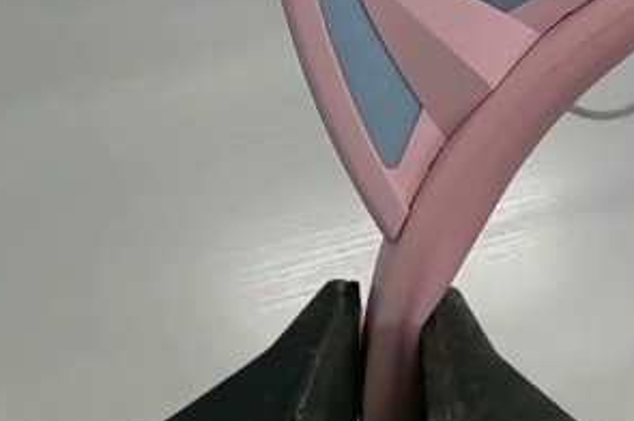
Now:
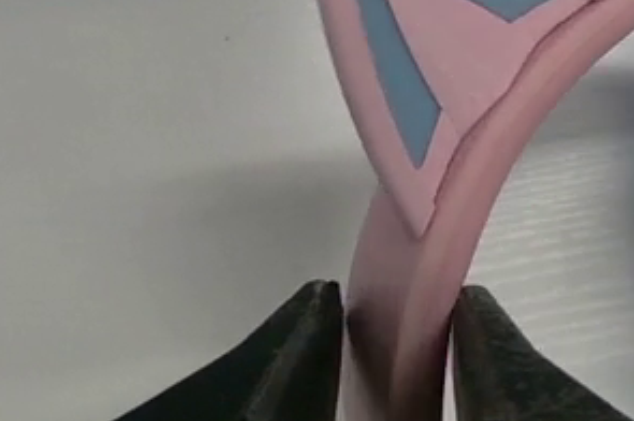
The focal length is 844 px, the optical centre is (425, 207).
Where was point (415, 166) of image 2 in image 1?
moved
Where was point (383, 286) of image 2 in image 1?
moved
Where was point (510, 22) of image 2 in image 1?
moved
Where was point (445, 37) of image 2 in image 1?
moved
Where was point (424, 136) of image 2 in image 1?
moved
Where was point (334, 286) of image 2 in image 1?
on the gripper
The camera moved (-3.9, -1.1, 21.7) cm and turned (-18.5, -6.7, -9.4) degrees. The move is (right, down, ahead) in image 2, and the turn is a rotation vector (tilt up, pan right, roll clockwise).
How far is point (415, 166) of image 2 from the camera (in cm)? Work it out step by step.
Same point in image 1: it moved, so can't triangulate
Depth ~ 12.4 cm
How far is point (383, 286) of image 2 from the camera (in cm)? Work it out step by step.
Same point in image 1: it moved, so can't triangulate
Depth ~ 13.6 cm
